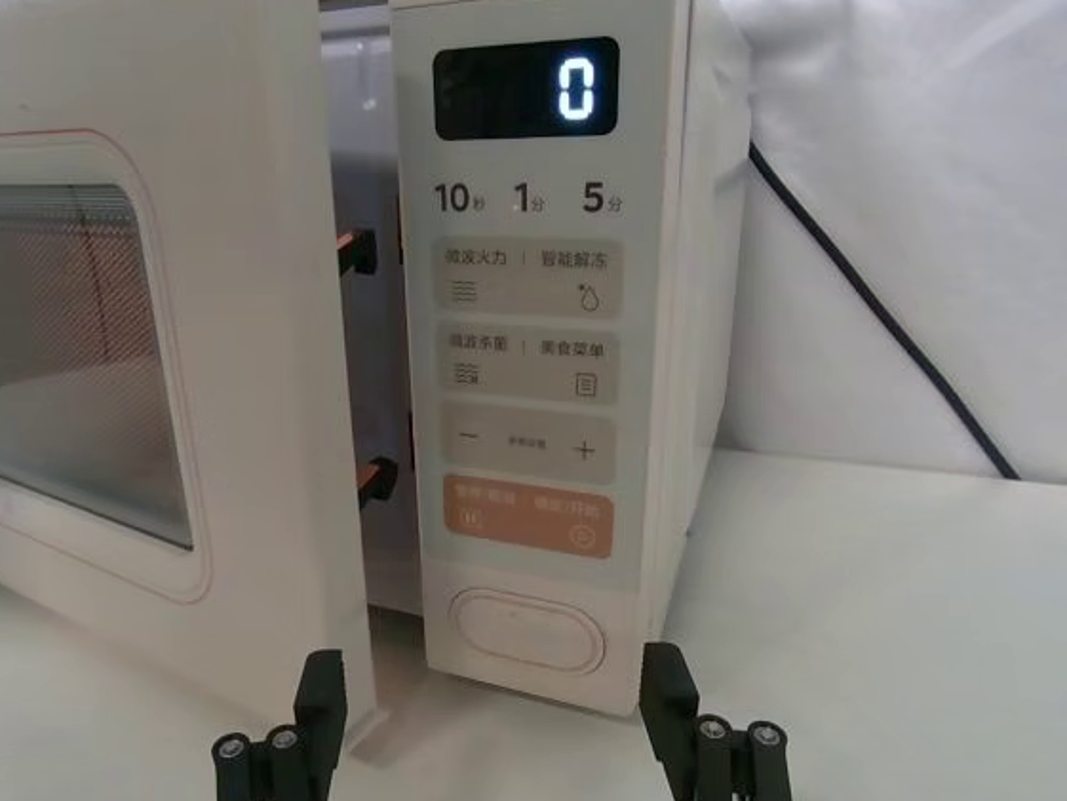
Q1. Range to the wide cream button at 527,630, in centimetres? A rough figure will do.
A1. About 27 cm.

